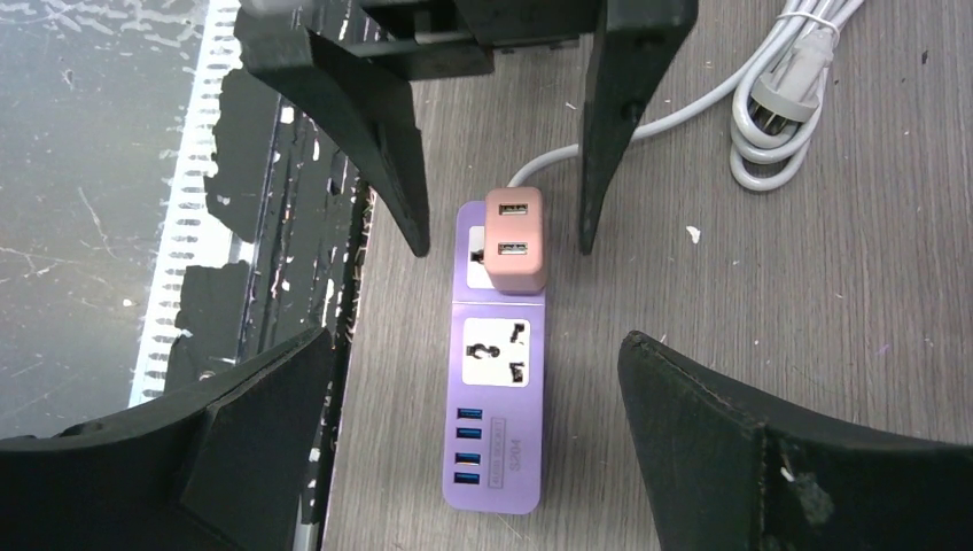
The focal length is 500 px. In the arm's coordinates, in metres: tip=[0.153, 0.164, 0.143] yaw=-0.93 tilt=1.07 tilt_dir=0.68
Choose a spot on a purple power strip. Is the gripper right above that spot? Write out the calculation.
Purple power strip: pixel (495, 390)
Spot straight below the gripper: (489, 356)
Error right in the picture ≈ 0.002 m
Error up in the picture ≈ -0.018 m
Picture right, in the arm's axes = (cos(yaw), sin(yaw)) = (cos(-0.93), sin(-0.93)) = (0.598, -0.802)
Picture up, in the arm's axes = (-sin(yaw), cos(yaw)) = (0.802, 0.598)
Move = error right * picture right + error up * picture up = 0.002 * (0.598, -0.802) + (-0.018) * (0.802, 0.598) = (-0.013, -0.012) m
Target = tip + move = (0.153, 0.164) + (-0.013, -0.012) = (0.140, 0.152) m
Length of the move = sqrt((-0.013)^2 + (-0.012)^2) = 0.018 m
Lined up (within 0.02 m)? 0.018 < 0.02, so yes
